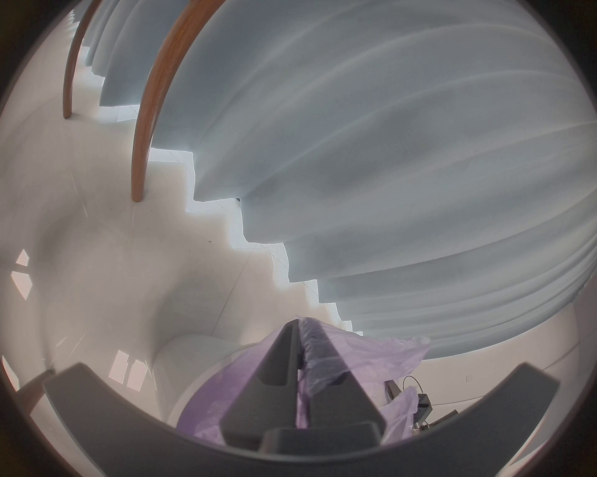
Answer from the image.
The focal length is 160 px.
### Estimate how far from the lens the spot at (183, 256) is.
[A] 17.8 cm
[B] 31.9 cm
B

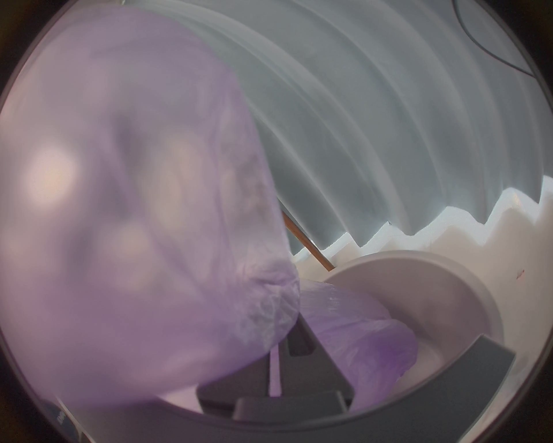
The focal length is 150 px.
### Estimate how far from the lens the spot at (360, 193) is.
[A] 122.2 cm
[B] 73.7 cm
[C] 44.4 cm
C

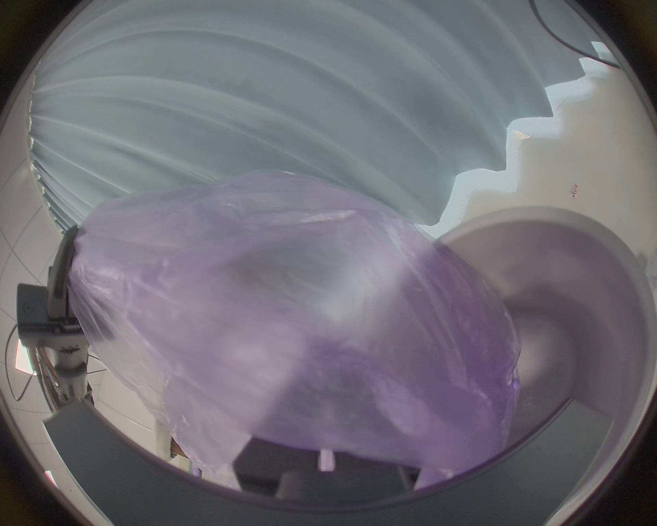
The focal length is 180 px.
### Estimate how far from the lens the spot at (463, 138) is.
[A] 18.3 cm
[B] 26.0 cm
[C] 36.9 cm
B

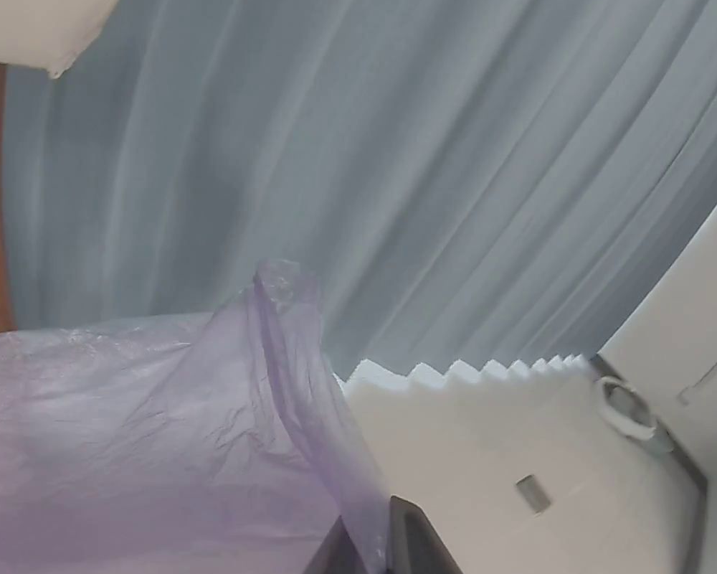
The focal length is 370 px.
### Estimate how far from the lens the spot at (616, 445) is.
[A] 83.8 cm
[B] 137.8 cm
B

